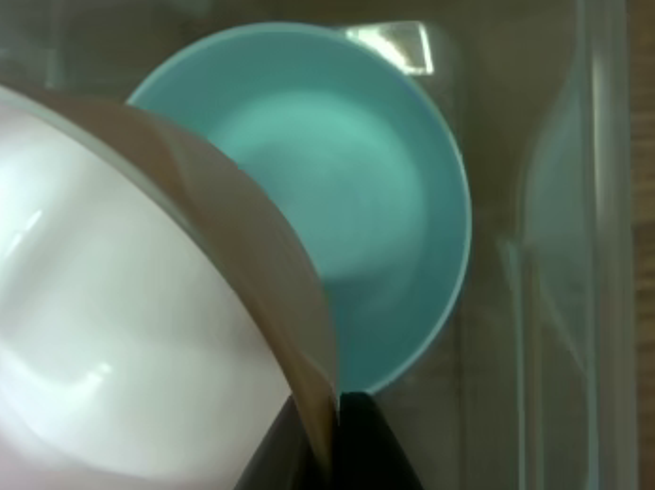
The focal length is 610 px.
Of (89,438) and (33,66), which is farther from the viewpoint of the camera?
(33,66)

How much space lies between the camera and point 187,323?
0.131 m

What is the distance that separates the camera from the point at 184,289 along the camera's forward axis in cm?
13.0

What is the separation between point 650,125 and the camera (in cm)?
23.1

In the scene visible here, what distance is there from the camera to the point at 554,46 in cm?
23.4

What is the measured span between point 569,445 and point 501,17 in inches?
6.66

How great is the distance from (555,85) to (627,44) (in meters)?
0.031

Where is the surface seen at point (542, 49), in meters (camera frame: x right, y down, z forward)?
(0.084, -0.076, 0.235)

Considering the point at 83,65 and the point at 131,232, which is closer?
the point at 131,232

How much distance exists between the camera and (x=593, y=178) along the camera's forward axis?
23.5 centimetres

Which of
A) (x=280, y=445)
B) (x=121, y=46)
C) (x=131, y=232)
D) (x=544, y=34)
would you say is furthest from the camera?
(x=121, y=46)

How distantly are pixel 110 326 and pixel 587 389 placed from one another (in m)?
0.185

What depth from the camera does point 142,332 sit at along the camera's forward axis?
0.133 metres

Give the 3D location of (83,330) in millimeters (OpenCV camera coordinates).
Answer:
(-53, 19, 134)

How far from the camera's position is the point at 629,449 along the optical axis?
0.784 feet

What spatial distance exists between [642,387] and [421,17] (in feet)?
0.548

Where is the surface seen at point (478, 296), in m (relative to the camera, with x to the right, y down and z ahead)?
(0.059, 0.020, 0.243)

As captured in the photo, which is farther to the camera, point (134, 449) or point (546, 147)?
point (546, 147)

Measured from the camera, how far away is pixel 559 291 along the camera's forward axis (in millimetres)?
239

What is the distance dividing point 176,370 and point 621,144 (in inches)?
7.40

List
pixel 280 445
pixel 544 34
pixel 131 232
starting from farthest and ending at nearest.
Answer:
pixel 544 34
pixel 131 232
pixel 280 445

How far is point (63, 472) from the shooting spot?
0.135 metres

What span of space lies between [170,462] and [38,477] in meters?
0.028
